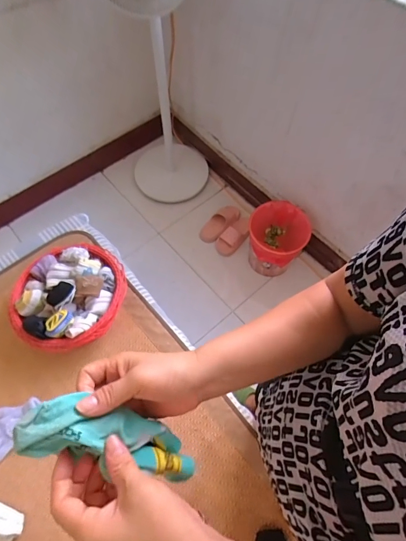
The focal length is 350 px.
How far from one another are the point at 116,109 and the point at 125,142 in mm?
210

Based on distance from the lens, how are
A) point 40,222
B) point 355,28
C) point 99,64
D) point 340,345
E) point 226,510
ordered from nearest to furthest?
point 340,345 → point 226,510 → point 355,28 → point 99,64 → point 40,222

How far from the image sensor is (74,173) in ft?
5.649

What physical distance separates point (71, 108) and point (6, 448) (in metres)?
1.320

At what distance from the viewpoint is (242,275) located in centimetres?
149.8

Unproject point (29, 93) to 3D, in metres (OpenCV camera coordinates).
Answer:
(-0.673, -0.689, 1.340)

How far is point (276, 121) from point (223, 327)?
99.1cm

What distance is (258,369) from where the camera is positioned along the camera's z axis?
0.371 meters

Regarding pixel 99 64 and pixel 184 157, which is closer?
pixel 99 64

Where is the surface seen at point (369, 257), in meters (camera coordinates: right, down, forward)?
(0.159, -0.013, 0.327)

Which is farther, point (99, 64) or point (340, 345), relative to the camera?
point (99, 64)

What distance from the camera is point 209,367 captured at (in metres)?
0.349

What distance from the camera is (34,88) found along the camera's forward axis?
1.343 meters

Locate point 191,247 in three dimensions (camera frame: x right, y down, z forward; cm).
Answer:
(-5.1, -10.3, 153.0)

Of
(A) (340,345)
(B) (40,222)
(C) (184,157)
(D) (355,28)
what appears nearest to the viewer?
(A) (340,345)

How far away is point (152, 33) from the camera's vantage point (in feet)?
3.687

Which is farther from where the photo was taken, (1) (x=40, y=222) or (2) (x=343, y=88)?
(1) (x=40, y=222)

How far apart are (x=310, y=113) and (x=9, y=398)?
1.498 meters

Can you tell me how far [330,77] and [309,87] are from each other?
17.1cm

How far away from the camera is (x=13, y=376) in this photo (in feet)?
2.900

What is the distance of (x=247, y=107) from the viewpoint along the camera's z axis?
156.3cm

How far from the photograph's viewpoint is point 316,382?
0.407m

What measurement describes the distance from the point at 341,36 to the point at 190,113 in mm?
830
